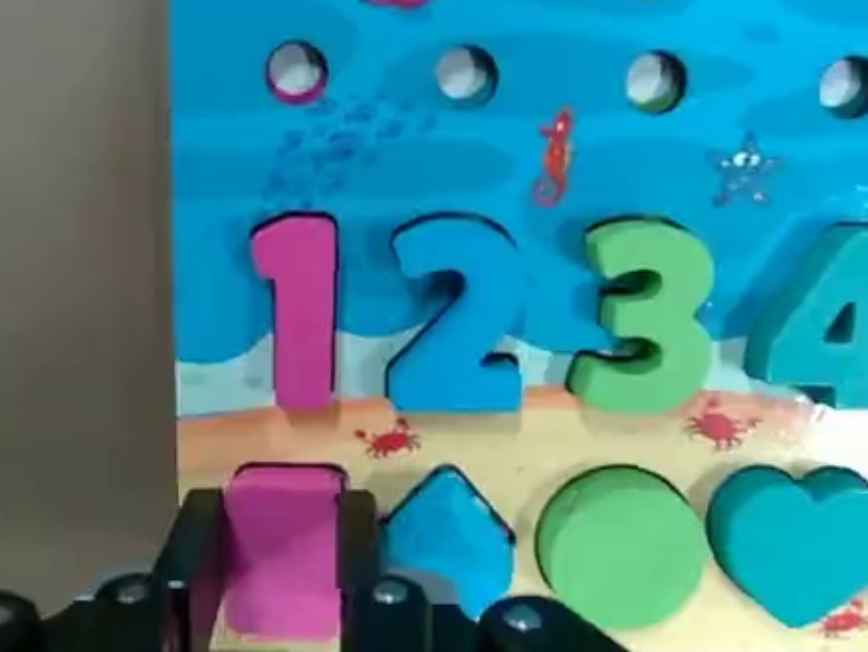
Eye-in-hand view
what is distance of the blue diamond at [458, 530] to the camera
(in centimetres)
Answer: 15.8 cm
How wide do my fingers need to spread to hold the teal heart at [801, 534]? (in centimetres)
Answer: 3.7 cm
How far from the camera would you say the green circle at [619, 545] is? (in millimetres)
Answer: 158 mm
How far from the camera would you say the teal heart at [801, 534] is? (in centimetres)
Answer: 15.7 cm
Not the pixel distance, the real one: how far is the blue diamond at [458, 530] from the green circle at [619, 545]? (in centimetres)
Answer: 3.3 cm
